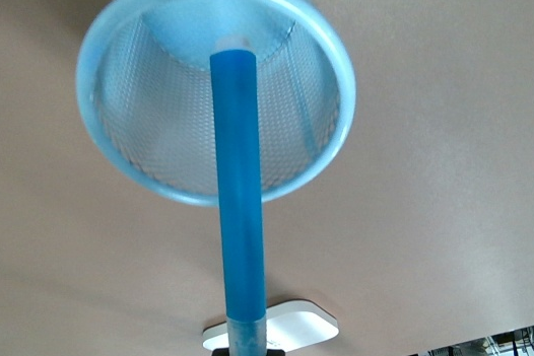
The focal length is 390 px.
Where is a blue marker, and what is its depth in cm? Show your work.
Location: (240, 204)
Endpoints: (220, 230), (262, 228)
Size in the image = √((262 - 220)² + (230 - 228)²) = 42 px
Real size ≈ 1.3 cm
Distance = focal length · real size / size in the image = 390 · 1.3 / 42 = 12.1 cm
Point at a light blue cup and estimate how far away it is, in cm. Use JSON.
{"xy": [141, 114], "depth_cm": 15.9}
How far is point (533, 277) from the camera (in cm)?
47.8
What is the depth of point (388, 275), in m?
0.439
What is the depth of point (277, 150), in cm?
16.6
